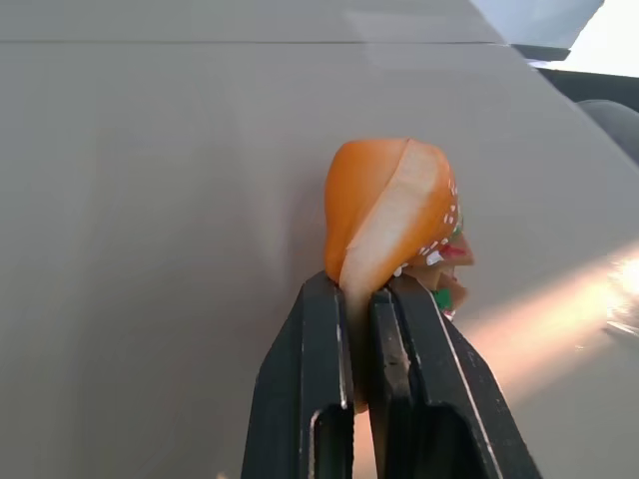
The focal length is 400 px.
**Give me the depth of the point at 365,159. In mm, please.**
98 millimeters

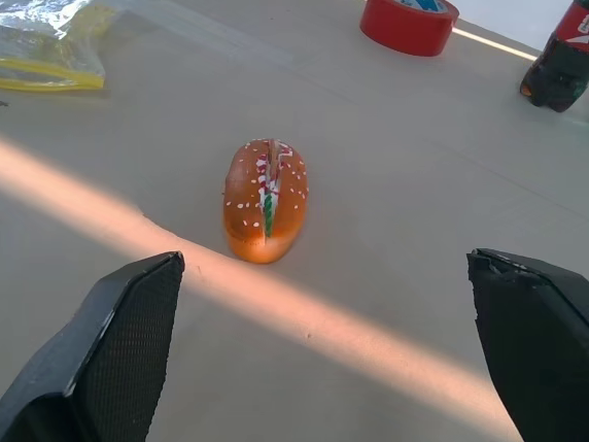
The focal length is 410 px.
**Give me the depth of the point at 57,240. In mm, please.**
207 millimeters

